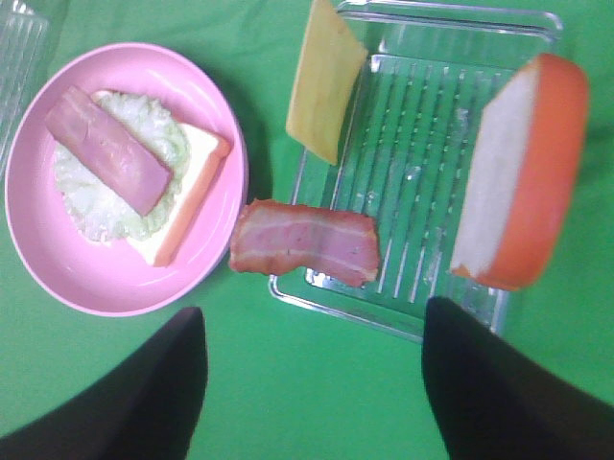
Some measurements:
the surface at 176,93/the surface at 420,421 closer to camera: the surface at 420,421
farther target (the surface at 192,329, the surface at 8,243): the surface at 8,243
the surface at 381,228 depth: 32.7 centimetres
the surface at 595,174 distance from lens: 29.3 centimetres
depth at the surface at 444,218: 31.5 centimetres
